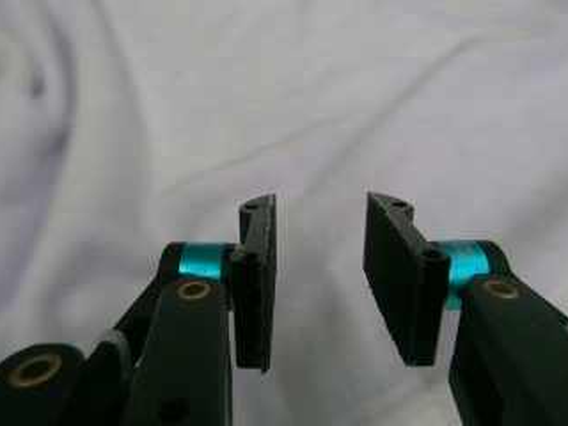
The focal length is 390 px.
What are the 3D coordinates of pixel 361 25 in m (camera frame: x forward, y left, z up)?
(0.209, -0.042, 0.102)

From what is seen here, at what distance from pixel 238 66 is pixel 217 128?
4.3 cm

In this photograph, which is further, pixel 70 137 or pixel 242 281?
pixel 70 137

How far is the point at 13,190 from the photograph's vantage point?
17.0cm

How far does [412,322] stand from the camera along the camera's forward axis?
0.074 metres

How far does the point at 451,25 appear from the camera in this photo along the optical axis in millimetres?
204

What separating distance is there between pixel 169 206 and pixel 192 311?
0.338ft

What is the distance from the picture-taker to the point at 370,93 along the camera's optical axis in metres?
0.183

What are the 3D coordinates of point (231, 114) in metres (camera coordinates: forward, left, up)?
(0.183, 0.025, 0.047)

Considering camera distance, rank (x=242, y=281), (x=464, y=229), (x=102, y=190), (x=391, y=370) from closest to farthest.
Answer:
(x=242, y=281)
(x=391, y=370)
(x=464, y=229)
(x=102, y=190)

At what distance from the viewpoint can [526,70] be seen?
18.3cm

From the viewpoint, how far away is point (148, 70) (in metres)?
0.205

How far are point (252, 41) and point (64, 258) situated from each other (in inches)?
5.66

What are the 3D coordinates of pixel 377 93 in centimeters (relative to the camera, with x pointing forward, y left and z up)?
(18.2, -4.4, 5.7)

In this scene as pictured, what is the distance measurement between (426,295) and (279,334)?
0.069m

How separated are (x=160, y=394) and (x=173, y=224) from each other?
0.369 ft

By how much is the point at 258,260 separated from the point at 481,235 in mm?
104

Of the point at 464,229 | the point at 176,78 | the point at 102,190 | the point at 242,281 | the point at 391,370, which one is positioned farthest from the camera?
the point at 176,78

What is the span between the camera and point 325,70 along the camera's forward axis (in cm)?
19.3

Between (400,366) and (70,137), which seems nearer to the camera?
(400,366)

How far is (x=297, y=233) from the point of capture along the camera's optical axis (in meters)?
0.148

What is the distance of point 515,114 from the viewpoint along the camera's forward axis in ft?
0.557
